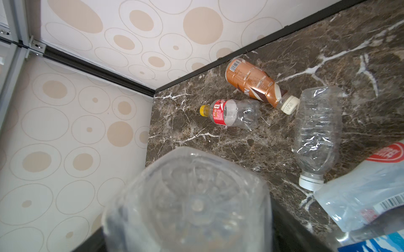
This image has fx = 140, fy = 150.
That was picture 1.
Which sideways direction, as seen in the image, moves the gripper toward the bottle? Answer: Right.
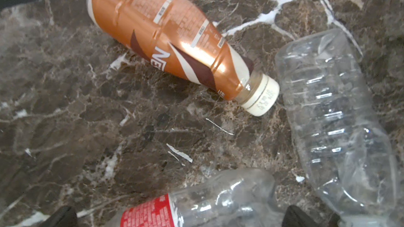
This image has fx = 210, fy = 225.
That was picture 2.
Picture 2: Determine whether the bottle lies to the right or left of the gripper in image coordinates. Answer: Left.
